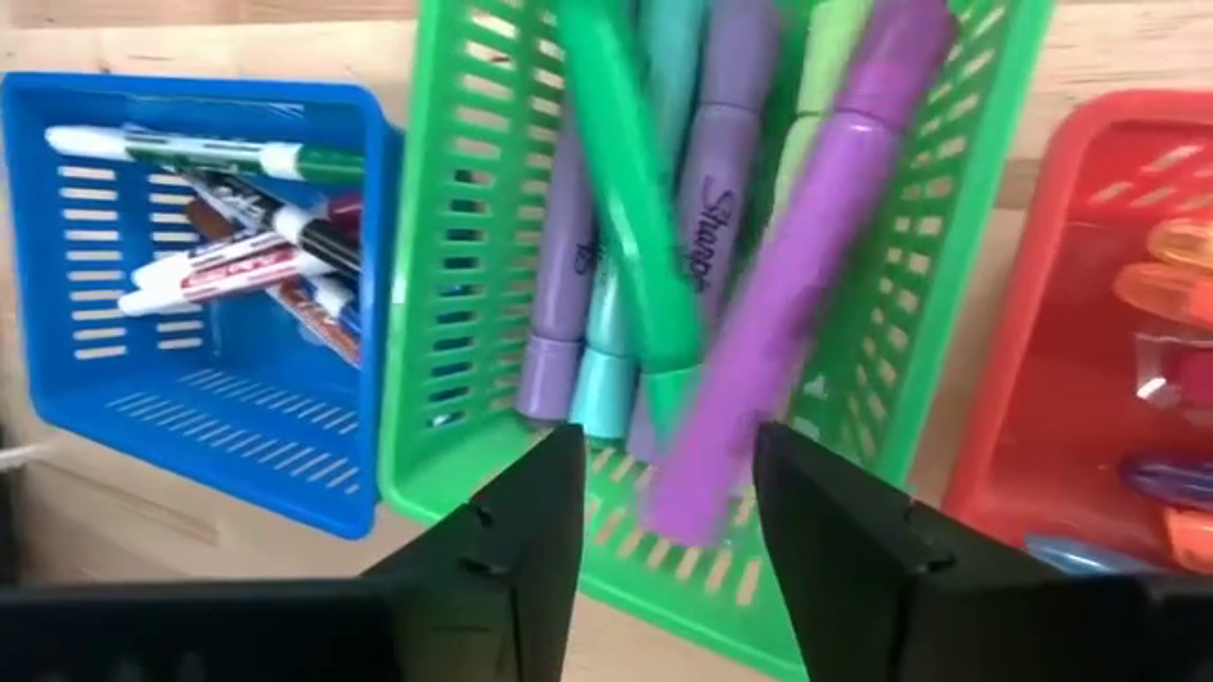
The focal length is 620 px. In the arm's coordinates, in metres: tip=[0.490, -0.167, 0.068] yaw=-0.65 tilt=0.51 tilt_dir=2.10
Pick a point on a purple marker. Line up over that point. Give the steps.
Purple marker: pixel (778, 323)
Where the gripper would land: (716, 413)
Error right in the picture ≈ 0.010 m
Error up in the picture ≈ 0.019 m
Picture right, in the arm's axes = (cos(yaw), sin(yaw)) = (cos(-0.65), sin(-0.65)) = (0.796, -0.605)
Picture up, in the arm's axes = (-sin(yaw), cos(yaw)) = (0.605, 0.796)
Move = error right · picture right + error up · picture up = 0.010 · (0.796, -0.605) + 0.019 · (0.605, 0.796) = (0.019, 0.009) m
New position = tip + move = (0.490, -0.167) + (0.019, 0.009) = (0.509, -0.158) m
Length of the move = √(0.019² + 0.009²) = 0.021 m
Lined up before the move (within 0.02 m)? 0.021 ≥ 0.02, so no
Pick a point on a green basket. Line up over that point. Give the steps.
Green basket: pixel (476, 285)
Where the gripper would land: (716, 413)
Error right in the picture ≈ -0.068 m
Error up in the picture ≈ 0.023 m
Picture right, in the arm's axes = (cos(yaw), sin(yaw)) = (cos(-0.65), sin(-0.65)) = (0.796, -0.605)
Picture up, in the arm's axes = (-sin(yaw), cos(yaw)) = (0.605, 0.796)
Move = error right · picture right + error up · picture up = -0.068 · (0.796, -0.605) + 0.023 · (0.605, 0.796) = (-0.040, 0.059) m
New position = tip + move = (0.490, -0.167) + (-0.040, 0.059) = (0.450, -0.108) m
Length of the move = √((-0.040)² + 0.059²) = 0.071 m
Lined up before the move (within 0.02 m)? 0.071 ≥ 0.02, so no
